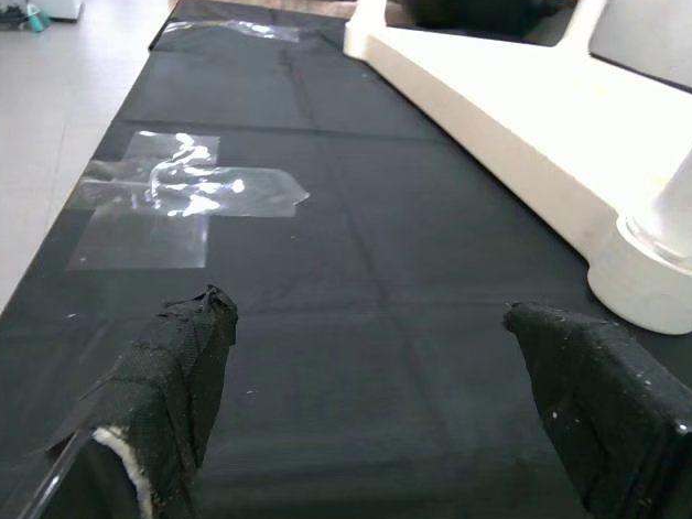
From the look of it, the surface at (68, 259) is one hundred ninety-six millimetres from the camera.
Depth-wise, the surface at (278, 67) exceeds the surface at (511, 148) by one hundred fifty-four millimetres.
The surface at (575, 391) is at a depth of seventy-eight millimetres.
The depth of the surface at (611, 499) is sixty-eight millimetres.
